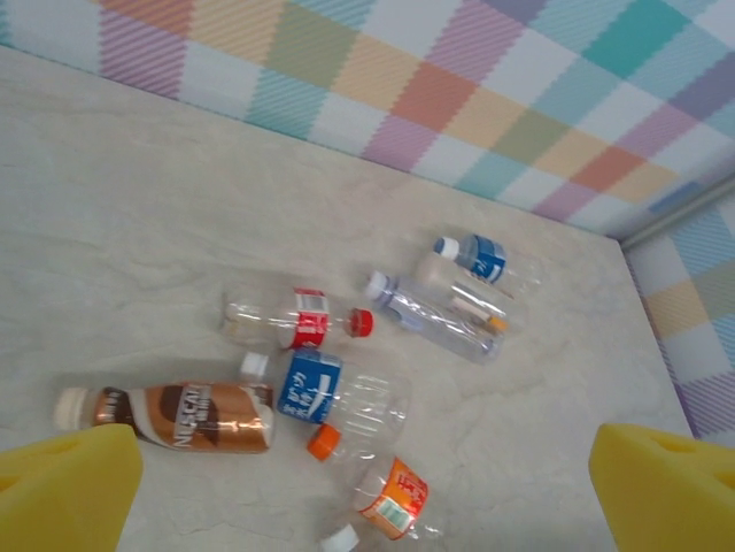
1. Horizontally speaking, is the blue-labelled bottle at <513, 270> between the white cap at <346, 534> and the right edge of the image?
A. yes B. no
A. yes
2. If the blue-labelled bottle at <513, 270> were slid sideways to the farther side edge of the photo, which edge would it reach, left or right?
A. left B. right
A. left
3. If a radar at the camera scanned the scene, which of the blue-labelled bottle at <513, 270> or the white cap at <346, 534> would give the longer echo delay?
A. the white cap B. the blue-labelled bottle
B. the blue-labelled bottle
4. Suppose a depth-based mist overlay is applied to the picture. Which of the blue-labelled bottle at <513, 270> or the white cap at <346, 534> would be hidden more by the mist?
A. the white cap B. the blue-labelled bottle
B. the blue-labelled bottle
